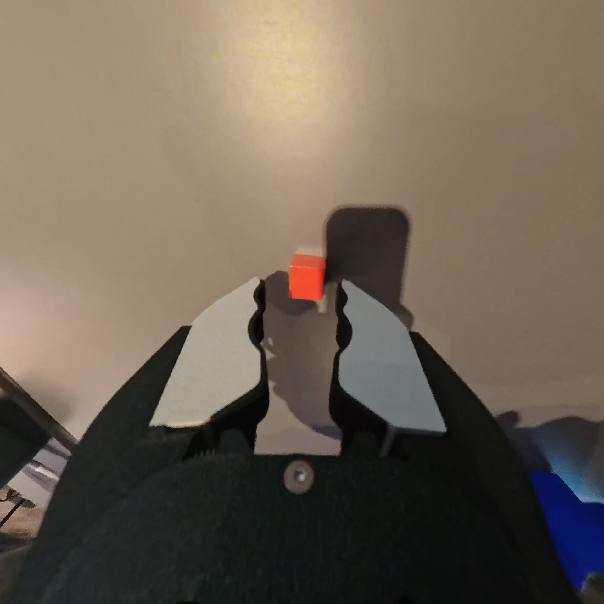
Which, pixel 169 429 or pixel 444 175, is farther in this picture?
pixel 444 175

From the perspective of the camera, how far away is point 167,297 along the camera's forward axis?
0.597ft

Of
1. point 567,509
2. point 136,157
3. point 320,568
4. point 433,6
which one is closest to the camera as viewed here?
point 320,568

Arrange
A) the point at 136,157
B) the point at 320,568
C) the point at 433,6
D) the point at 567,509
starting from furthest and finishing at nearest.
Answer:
1. the point at 567,509
2. the point at 136,157
3. the point at 433,6
4. the point at 320,568

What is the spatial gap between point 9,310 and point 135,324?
0.336ft

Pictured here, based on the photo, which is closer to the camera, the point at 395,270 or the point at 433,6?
the point at 433,6

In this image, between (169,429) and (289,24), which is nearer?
(169,429)

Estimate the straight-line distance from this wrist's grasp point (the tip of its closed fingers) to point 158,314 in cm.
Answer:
11.8

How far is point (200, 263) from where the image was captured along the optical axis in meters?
0.168

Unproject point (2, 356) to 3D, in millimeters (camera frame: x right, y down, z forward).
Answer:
(-265, 49, 225)

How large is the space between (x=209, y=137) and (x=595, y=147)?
191mm

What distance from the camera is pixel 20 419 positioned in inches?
10.50

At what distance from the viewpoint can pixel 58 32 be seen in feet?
0.388

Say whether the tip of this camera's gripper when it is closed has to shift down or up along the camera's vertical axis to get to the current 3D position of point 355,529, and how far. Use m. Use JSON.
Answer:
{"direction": "down", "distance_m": 0.048}

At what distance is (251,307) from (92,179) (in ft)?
0.440

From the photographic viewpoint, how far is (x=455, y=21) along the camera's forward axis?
0.349ft

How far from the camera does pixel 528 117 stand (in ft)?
0.389

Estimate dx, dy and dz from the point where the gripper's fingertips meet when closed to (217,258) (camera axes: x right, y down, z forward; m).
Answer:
(-0.054, -0.019, 0.022)

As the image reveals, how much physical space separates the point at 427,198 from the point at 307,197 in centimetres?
6.6

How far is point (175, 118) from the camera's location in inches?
5.15

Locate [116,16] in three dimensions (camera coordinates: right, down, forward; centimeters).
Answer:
(-8.3, -12.9, 11.4)

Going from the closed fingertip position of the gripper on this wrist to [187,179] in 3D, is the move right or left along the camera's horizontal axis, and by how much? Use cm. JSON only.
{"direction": "left", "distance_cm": 6.4}

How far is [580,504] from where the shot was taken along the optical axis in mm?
207

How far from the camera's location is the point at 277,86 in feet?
0.398

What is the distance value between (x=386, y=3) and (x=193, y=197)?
12.5 centimetres

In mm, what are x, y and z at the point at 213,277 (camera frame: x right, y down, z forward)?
(-60, -16, 172)

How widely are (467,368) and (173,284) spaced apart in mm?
223
